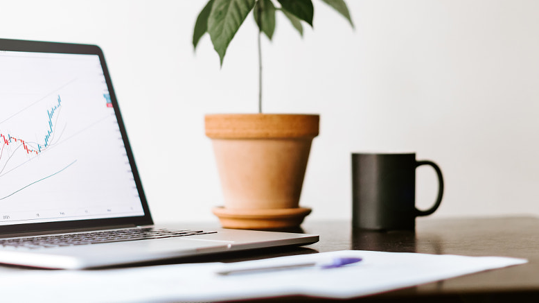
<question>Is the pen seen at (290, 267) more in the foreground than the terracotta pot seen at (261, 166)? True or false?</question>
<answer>True.</answer>
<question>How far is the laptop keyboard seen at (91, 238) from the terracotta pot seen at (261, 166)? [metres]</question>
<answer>0.301 meters.</answer>
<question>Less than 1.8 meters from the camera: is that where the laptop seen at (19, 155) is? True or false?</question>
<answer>True.</answer>
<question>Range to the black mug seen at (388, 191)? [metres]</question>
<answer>1.202 meters.</answer>
